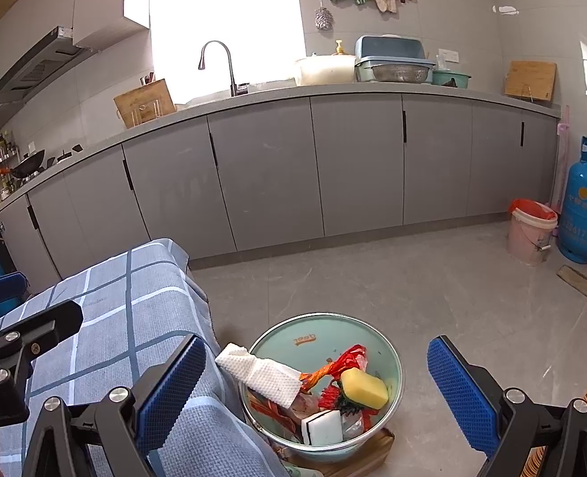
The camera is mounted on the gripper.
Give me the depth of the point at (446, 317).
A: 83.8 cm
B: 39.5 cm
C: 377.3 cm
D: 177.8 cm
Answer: A
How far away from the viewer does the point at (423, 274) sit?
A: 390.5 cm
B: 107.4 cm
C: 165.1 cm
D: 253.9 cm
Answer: B
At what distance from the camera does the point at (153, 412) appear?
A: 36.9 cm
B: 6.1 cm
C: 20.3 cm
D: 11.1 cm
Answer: B
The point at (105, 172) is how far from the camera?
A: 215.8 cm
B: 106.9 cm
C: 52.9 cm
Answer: B
